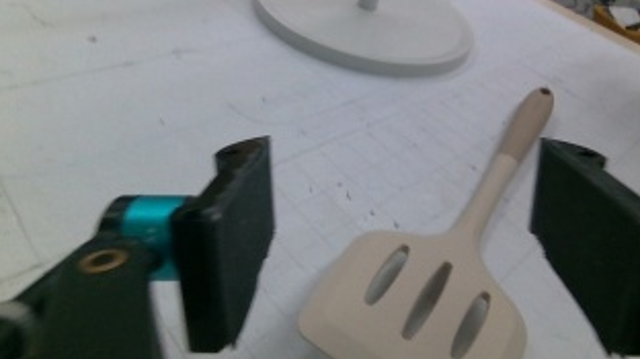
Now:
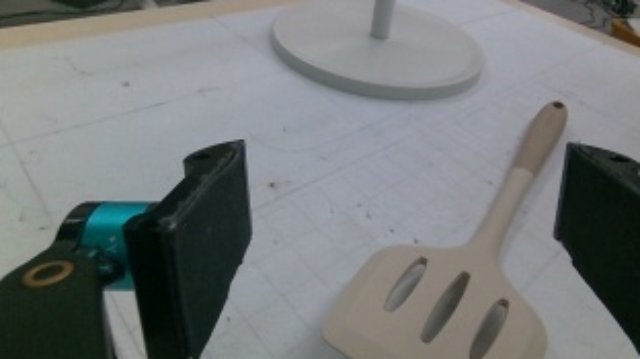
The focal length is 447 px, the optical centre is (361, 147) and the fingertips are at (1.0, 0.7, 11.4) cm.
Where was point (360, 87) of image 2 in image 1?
[345, 59]
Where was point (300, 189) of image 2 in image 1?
[278, 165]
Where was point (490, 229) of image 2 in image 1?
[473, 217]
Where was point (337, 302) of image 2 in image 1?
[314, 289]
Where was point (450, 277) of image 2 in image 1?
[432, 268]
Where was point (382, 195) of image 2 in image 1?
[363, 176]
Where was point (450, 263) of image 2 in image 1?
[432, 252]
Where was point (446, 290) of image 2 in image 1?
[427, 281]
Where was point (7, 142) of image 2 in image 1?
out of view
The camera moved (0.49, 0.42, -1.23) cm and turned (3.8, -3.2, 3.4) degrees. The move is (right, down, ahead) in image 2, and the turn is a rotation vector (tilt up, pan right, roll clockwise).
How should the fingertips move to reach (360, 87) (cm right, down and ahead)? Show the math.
In image 1: (345, 59)
Lens distortion: small
Without the rotation = (345, 59) rotated by (-3.8, 3.2, -3.4) degrees = (366, 90)
Parallax in x = 366 − 360 = 6 px, too small to triangulate
Depth by eye ≈ 36.3 cm
Right of the camera = (x − centre x) × depth ÷ focal length = (360 − 361) × 36.3 ÷ 447 = -0.1 cm
Down from the camera = (y − centre y) × depth ÷ focal length = (87 − 147) × 36.3 ÷ 447 = -4.9 cm
From the fingertips = (right, down, depth) − fingertips = (-0.1, -4.9, 36.3) − (1.0, 0.7, 11.4) = (-1.1, -5.6, 24.9) cm
Would closing now pinch that exact spot? no
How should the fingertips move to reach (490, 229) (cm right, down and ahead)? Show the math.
In image 1: (473, 217)
Lens distortion: small
Without the rotation = (473, 217) rotated by (-3.8, 3.2, -3.4) degrees = (506, 241)
Parallax in x = 506 − 490 = 16 px
Pixels from centre = 506 − 361 = 145 px
Depth = (focal length × move right − pixels from centre × move ahead) ÷ parallax = (447 × 0.49 − 145 × (-1.23)) ÷ 16 = (219.03 − (-178.35)) ÷ 16 = 397.38 ÷ 16 = 24.8 cm
Right of the camera = (x − centre x) × depth ÷ focal length = (490 − 361) × 24.8 ÷ 447 = 7.2 cm
Down from the camera = (y − centre y) × depth ÷ focal length = (229 − 147) × 24.8 ÷ 447 = 4.5 cm
From the fingertips = (right, down, depth) − fingertips = (7.2, 4.5, 24.8) − (1.0, 0.7, 11.4) = (6.2, 3.8, 13.4) cm
Would closing now pinch that exact spot? no
